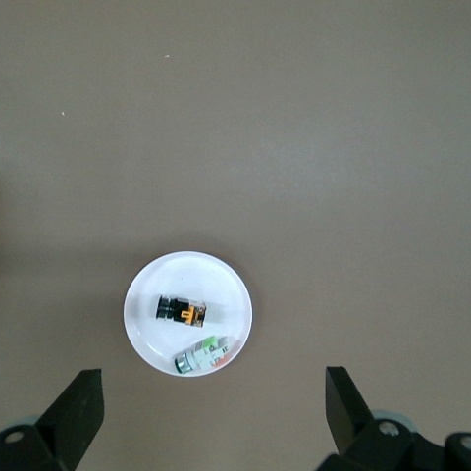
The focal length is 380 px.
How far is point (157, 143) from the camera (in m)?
0.536
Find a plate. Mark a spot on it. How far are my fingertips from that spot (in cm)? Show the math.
Where the fingertips would meet: pixel (213, 375), depth ≈ 16.4 cm
Plate: pixel (142, 317), depth ≈ 55.6 cm
Ahead = object depth - fingertip depth = 55.6 - 16.4 = 39.2 cm
Right of the fingertips ≈ -13.0 cm
Down from the fingertips ≈ 5.8 cm
Total distance = √(ahead² + right² + down²) = √(39.2² + (-13.0)² + 5.8²) = 41.7 cm
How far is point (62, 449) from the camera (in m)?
0.116
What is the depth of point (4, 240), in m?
0.544
